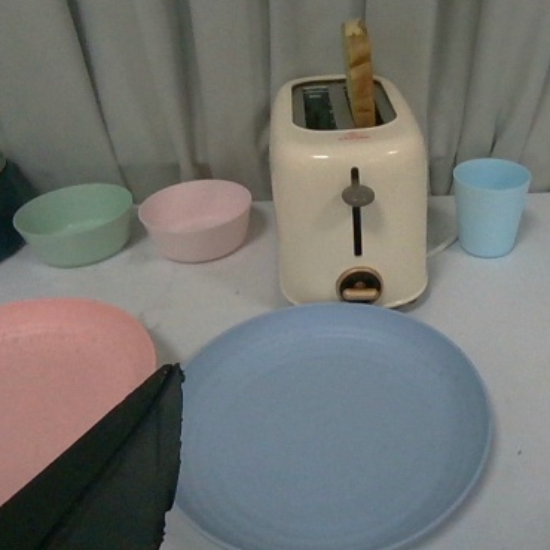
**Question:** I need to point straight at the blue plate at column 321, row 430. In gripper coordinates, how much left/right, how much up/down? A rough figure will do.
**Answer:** left 3 cm; down 26 cm

